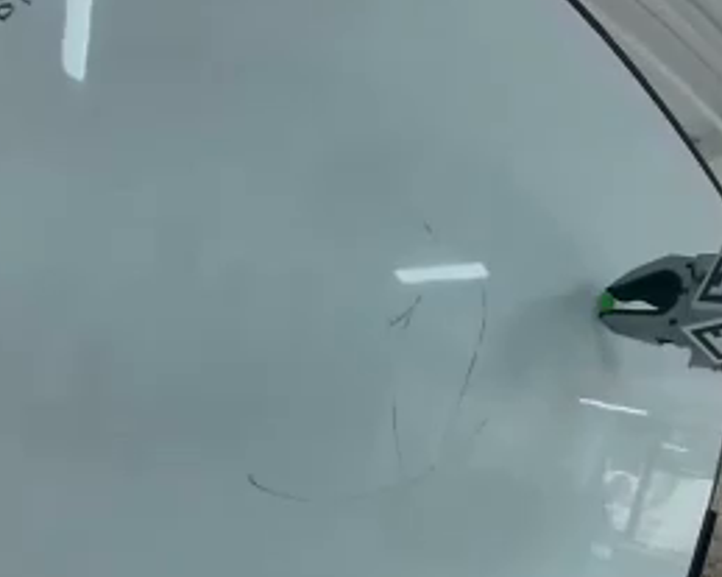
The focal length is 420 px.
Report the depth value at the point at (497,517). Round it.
38 cm
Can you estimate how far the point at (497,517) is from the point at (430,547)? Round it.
8 cm
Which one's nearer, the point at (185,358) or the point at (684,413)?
the point at (185,358)
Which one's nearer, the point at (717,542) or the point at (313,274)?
the point at (313,274)
